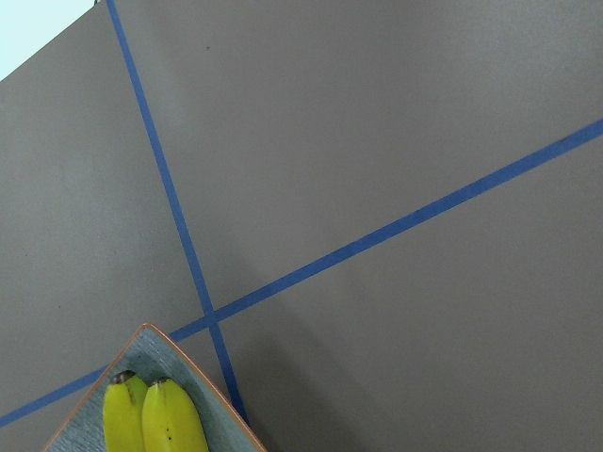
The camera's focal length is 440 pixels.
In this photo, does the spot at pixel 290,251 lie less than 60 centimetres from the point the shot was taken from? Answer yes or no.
Yes
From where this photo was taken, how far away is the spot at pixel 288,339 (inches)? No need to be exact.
About 14 inches from the camera.
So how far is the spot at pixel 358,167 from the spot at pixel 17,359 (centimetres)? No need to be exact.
I get 41 centimetres.
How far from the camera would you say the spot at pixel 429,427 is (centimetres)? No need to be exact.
Around 30 centimetres.
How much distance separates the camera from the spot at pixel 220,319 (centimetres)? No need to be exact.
38 centimetres or so.
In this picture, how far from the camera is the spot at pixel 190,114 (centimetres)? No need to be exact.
I'd estimate 43 centimetres.
